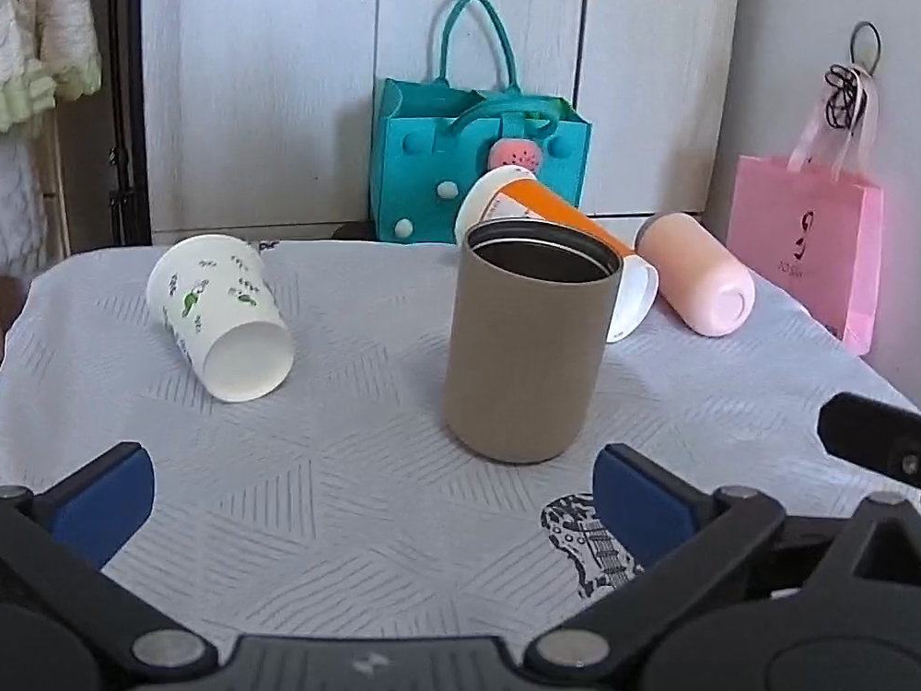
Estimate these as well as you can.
For the teal bag seen at (x=437, y=134) versus the taupe metal-lined cup seen at (x=539, y=287) in the camera frame, the vertical direction is up.
Vertical direction of the teal bag seen at (x=437, y=134) from the leaf-print cup seen at (x=211, y=296) in the frame: up
In this picture, the teal bag seen at (x=437, y=134) is positioned, with respect to the pink bag seen at (x=805, y=220), to the left.
The side of the image the pink bag seen at (x=805, y=220) must move toward to reach the taupe metal-lined cup seen at (x=539, y=287) is the left.
